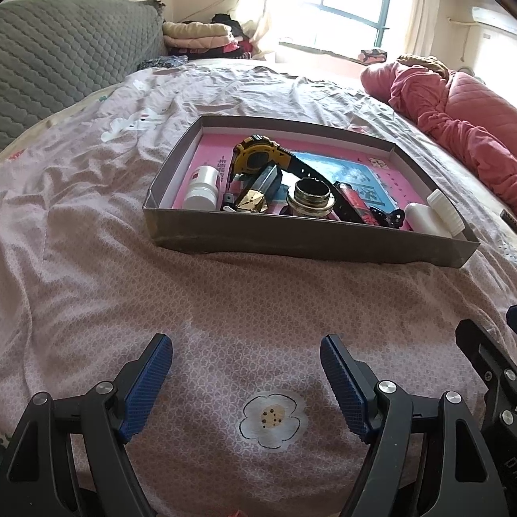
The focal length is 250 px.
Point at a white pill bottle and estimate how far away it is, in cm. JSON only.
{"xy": [203, 187], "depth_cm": 17.6}
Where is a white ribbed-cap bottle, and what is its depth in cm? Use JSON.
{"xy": [444, 213], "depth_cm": 17.6}
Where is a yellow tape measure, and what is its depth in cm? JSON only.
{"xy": [253, 153], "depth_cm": 21.0}
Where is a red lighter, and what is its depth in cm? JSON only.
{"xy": [352, 199], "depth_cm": 20.6}
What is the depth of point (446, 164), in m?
0.434
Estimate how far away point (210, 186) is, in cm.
17.8
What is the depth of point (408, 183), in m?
0.274
